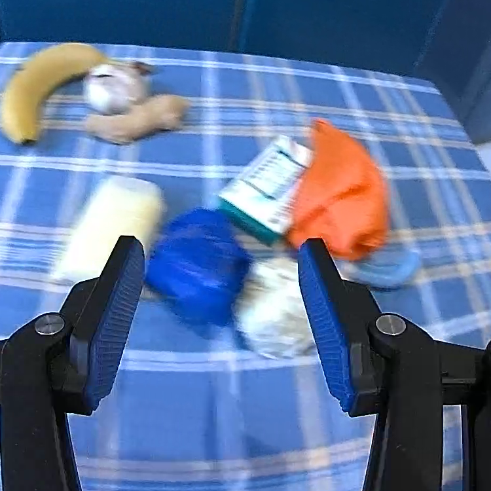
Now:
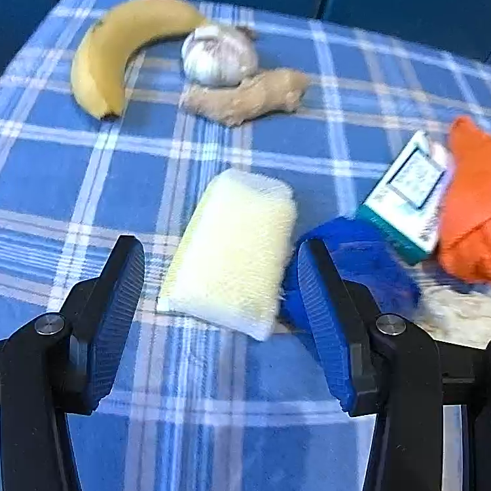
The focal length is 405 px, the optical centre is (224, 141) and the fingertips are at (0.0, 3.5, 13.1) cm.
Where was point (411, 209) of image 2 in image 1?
[264, 199]
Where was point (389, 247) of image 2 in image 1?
[238, 229]
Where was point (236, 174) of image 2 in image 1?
[118, 180]
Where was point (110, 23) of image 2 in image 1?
[29, 68]
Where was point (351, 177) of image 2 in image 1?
[219, 178]
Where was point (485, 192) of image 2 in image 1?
[328, 179]
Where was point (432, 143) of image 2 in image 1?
[296, 145]
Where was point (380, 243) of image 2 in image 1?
[227, 225]
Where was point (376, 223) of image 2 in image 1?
[231, 211]
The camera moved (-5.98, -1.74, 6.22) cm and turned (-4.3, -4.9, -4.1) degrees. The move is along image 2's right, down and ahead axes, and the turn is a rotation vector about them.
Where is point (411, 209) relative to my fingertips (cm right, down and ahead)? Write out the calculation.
In image 1: (264, 199)
Lens distortion: too large to triangulate
Depth ≈ 21.9 cm
Right of the camera ≈ 11.1 cm
Down from the camera ≈ 4.0 cm
Offset = (right, down, depth) − fingertips = (11.1, 4.0, 21.9) − (0.0, 3.5, 13.1) = (11.1, 0.5, 8.8) cm
Is that point where the fingertips would close? no
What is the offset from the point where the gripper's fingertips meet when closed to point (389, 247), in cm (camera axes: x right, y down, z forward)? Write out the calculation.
In image 1: (238, 229)
Lens distortion: too large to triangulate
Depth ≈ 18.4 cm
Right of the camera ≈ 8.2 cm
Down from the camera ≈ 5.2 cm
Offset = (right, down, depth) − fingertips = (8.2, 5.2, 18.4) − (0.0, 3.5, 13.1) = (8.2, 1.7, 5.3) cm
Is that point where the fingertips would close? no
